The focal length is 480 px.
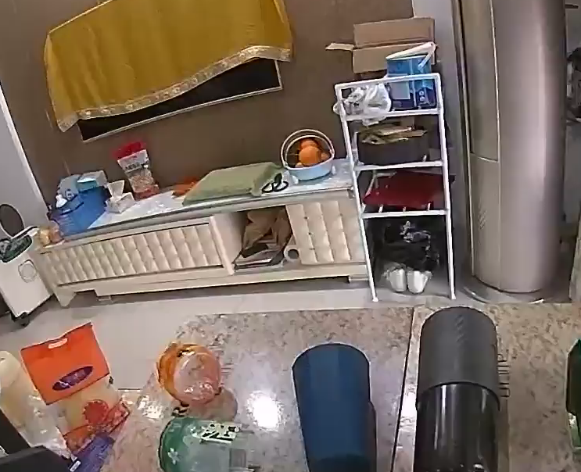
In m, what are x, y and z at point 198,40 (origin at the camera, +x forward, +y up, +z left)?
(1.859, 0.824, 0.400)

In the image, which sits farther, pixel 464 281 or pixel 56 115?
pixel 56 115

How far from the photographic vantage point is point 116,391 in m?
0.958

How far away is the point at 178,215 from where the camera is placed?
2054 mm

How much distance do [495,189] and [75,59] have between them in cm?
190.7

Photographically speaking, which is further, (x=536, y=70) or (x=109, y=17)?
(x=109, y=17)

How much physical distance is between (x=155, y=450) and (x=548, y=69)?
145.7 centimetres

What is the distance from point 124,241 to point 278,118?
2.956 ft

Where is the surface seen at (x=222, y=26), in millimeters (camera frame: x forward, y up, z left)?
(1808, 856, 298)

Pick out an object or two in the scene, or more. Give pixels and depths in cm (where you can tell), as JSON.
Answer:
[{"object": "TV cabinet", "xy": [208, 252], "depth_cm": 212.5}, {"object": "green clear cup", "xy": [200, 448]}, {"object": "orange clear cup", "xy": [194, 373]}]

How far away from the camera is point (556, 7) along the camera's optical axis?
1211mm

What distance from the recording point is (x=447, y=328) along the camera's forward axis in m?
0.418

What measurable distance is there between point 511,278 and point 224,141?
134.5 cm

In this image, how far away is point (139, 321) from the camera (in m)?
2.193

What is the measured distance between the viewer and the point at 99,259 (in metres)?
2.316

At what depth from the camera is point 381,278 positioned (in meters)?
1.883

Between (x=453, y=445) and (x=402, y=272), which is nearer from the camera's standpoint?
(x=453, y=445)

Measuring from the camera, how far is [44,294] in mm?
2608
